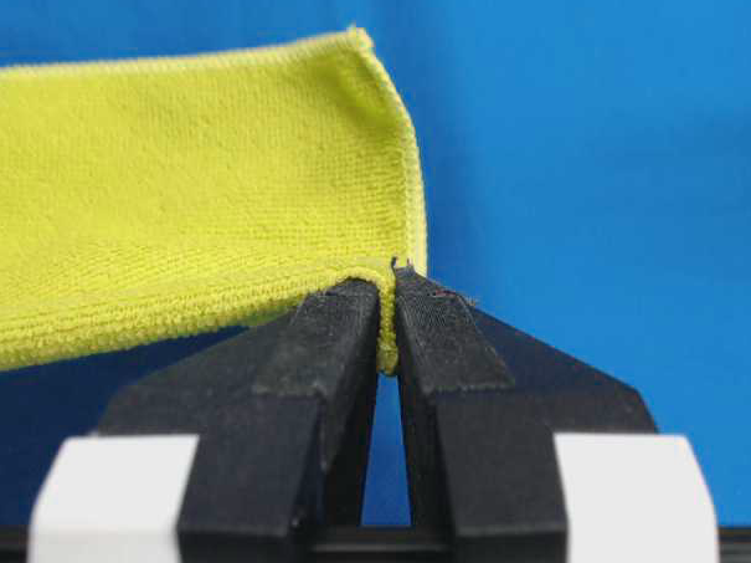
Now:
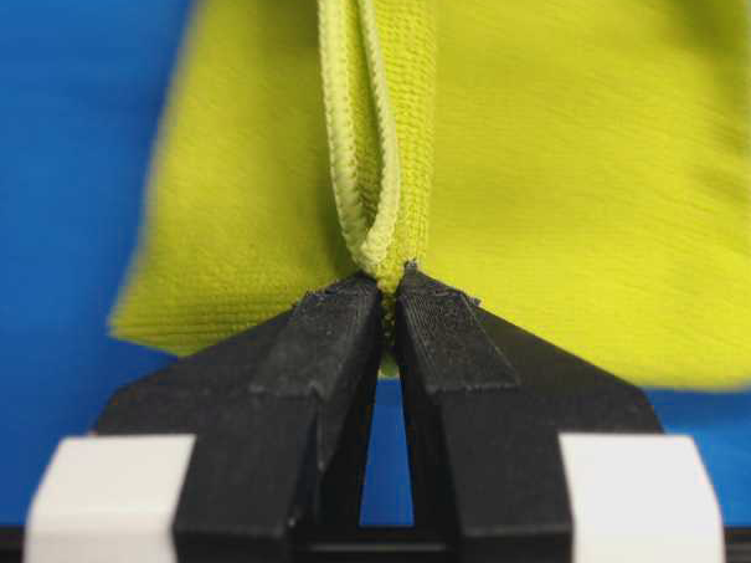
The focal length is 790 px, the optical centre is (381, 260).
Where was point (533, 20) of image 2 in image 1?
[79, 200]
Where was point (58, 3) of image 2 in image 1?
out of view
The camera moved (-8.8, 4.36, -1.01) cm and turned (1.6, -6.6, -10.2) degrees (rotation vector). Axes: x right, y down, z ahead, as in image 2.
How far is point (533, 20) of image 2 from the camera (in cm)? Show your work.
Match in image 1: (79, 200)
Lens distortion: small
With the camera's turn undone = (79, 200) rotated by (-1.6, 6.6, 10.2) degrees = (192, 181)
Shift in x = 192 - 533 = -341 px
Pixels from centre = 192 - 381 = -189 px
Depth = (focal length * move right - pixels from centre * move ahead) / shift = (790 * (-8.8) - (-189) * (-1.01)) / (-341) = (-6952 - 190.89) / (-341) = -7142.89 / (-341) = 20.9 cm
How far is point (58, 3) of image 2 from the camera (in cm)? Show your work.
Match in image 1: out of view, so can't triangulate
Depth by eye ≈ 24.4 cm
